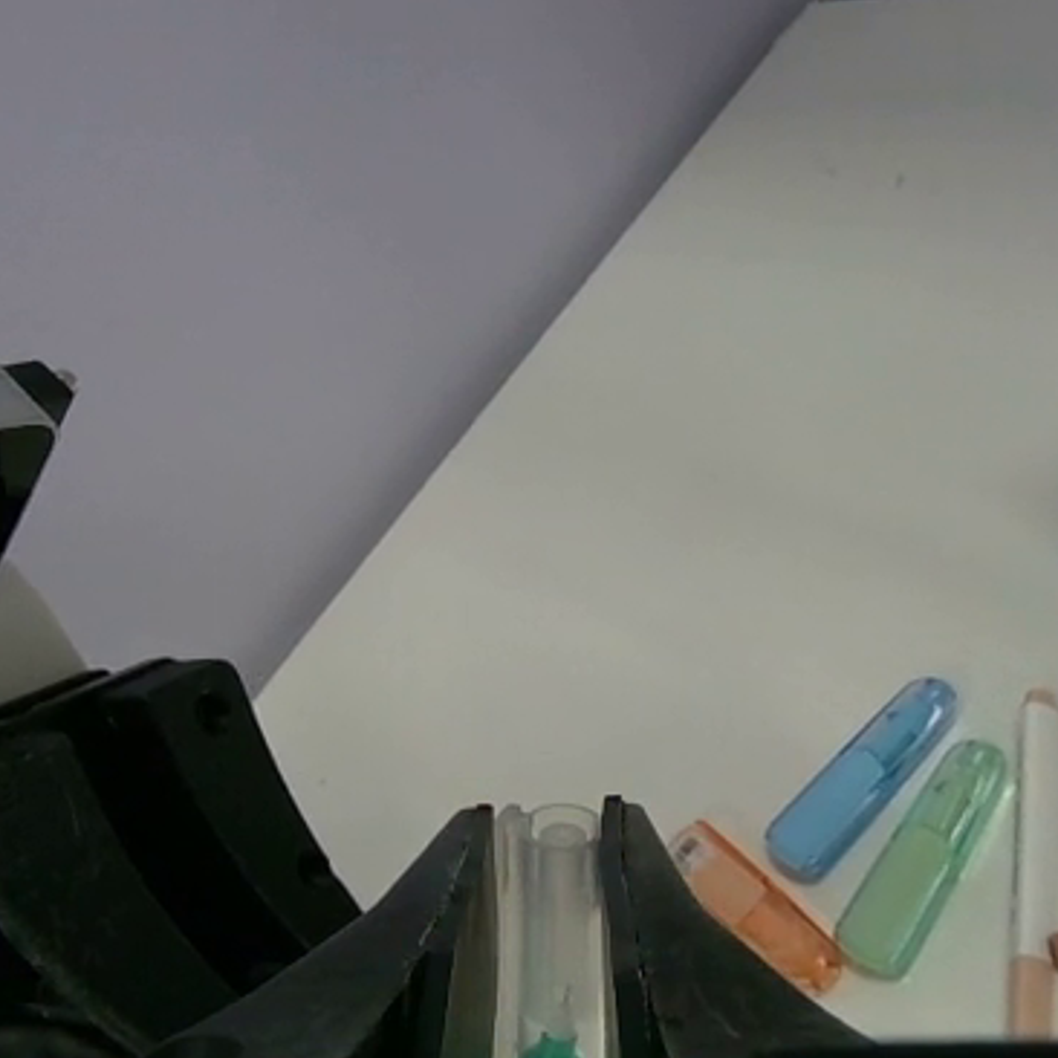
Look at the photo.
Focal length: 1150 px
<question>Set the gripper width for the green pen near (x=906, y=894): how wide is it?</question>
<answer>Just about 1 in.</answer>
